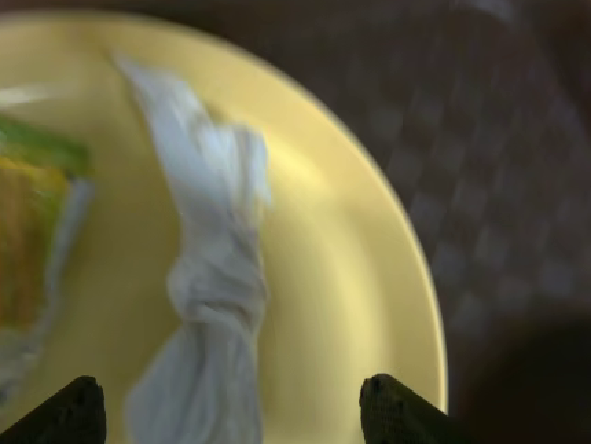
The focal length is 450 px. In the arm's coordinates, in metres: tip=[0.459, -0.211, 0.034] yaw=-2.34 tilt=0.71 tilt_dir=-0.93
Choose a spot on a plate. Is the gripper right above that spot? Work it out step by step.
Plate: at (21, 62)
Spot straight below the gripper: (217, 392)
Offset right in the image ~ -0.057 m
Offset up in the image ~ 0.086 m
Image right, in the arm's axes = (cos(yaw), sin(yaw)) = (cos(-2.34), sin(-2.34)) = (-0.696, -0.718)
Image up, in the arm's axes = (-sin(yaw), cos(yaw)) = (0.718, -0.696)
Move = offset right * image right + offset up * image up = -0.057 * (-0.696, -0.718) + 0.086 * (0.718, -0.696) = (0.101, -0.019) m
New position = tip + move = (0.459, -0.211) + (0.101, -0.019) = (0.560, -0.230) m
Length of the move = sqrt(0.101**2 + (-0.019)**2) = 0.103 m
Lined up (within 0.02 m)? 0.103 >= 0.02, so no
